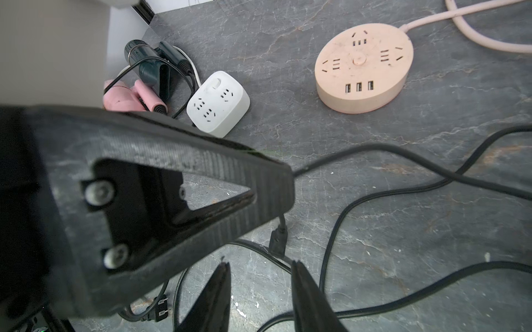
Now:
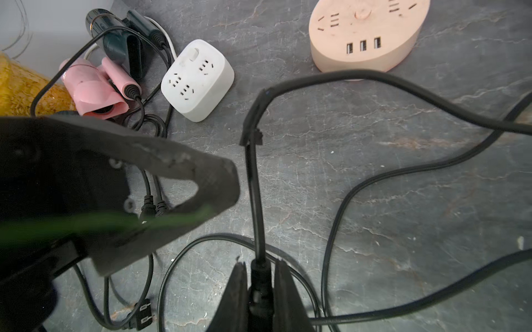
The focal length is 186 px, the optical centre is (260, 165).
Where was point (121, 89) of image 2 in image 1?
[151, 108]
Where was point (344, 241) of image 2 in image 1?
[340, 250]
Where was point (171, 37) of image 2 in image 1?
[196, 65]
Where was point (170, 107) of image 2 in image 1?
[193, 126]
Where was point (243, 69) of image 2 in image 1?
[258, 97]
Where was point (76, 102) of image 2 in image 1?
hidden
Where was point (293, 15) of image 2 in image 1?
[302, 54]
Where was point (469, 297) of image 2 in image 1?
[444, 302]
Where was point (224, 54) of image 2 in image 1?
[242, 84]
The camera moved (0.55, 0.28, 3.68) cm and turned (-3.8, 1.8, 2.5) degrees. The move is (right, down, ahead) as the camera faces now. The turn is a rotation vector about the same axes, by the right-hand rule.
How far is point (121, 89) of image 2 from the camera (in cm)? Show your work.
In image 1: (151, 108)
Lens distortion: small
With the camera's turn undone = (151, 108) rotated by (3.8, -1.8, -2.5) degrees = (138, 98)
Parallax in x = 138 - 121 = 17 px
Pixels from centre = 138 - 260 = -122 px
Depth = (focal length × move right - pixels from centre × move ahead) / parallax = (186 × 0.55 - (-122) × 3.68) / 17 = (102.3 - (-448.96)) / 17 = 551.26 / 17 = 32.4 cm
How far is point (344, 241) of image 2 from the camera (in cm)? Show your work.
In image 1: (340, 250)
Lens distortion: small
With the camera's turn undone = (340, 250) rotated by (3.8, -1.8, -2.5) degrees = (334, 231)
Parallax in x = 334 - 344 = -10 px
Pixels from centre = 334 - 260 = 74 px
Depth = (focal length × move right - pixels from centre × move ahead) / parallax = (186 × 0.55 - 74 × 3.68) / (-10) = (102.3 - 272.32) / (-10) = -170.02 / (-10) = 17.0 cm
